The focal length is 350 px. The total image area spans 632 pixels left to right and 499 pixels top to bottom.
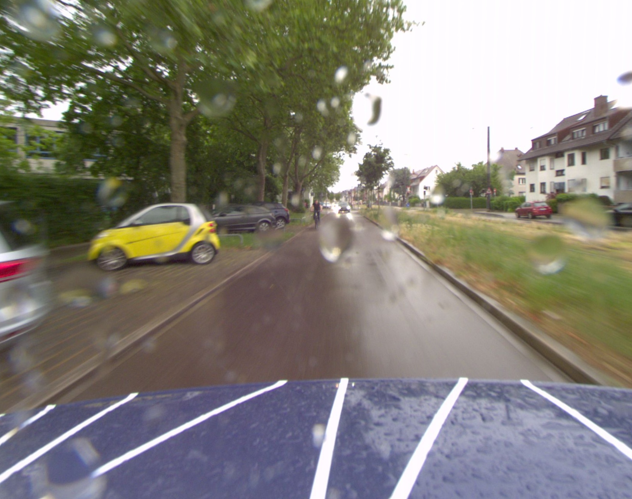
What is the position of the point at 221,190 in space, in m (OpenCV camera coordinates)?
(-7.05, -4.55, 26.99)

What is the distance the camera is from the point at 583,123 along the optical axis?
120 ft

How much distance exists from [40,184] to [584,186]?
41907 mm

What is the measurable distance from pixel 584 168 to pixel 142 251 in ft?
132

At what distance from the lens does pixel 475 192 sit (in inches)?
2352

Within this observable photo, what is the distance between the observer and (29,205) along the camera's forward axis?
1099cm

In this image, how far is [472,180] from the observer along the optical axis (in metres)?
57.3

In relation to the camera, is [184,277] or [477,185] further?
[477,185]

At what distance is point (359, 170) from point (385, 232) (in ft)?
69.6

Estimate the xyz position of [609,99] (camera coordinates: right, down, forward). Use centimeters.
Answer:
(3108, -1569, 3297)

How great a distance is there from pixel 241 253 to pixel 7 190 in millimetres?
6399

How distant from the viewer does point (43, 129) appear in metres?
22.7

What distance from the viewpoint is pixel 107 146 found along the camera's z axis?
1548 centimetres

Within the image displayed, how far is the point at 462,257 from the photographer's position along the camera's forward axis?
26.7 ft

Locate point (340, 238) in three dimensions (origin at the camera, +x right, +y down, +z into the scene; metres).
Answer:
(1.15, -0.55, 15.57)

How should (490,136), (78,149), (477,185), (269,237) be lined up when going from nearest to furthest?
1. (269,237)
2. (78,149)
3. (490,136)
4. (477,185)

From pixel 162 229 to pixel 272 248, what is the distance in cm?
416

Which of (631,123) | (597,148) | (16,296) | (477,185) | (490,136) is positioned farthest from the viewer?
(477,185)

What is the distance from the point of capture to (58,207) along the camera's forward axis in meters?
12.0

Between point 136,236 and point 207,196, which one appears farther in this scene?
point 207,196

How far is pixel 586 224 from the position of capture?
74.7ft

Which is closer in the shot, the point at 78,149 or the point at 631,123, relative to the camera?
the point at 78,149

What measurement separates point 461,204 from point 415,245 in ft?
176
